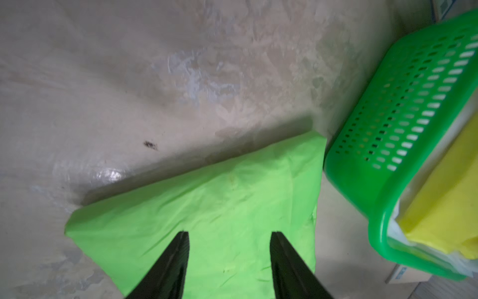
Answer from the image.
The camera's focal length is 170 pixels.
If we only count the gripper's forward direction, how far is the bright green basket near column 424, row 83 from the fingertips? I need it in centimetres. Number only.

10.4

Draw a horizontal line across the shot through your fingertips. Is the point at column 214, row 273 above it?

No

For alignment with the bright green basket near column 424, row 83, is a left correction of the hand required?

No

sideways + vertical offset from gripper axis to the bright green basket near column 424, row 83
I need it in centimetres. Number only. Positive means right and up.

(18.2, 6.6)

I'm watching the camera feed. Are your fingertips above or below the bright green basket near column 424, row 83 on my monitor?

Below

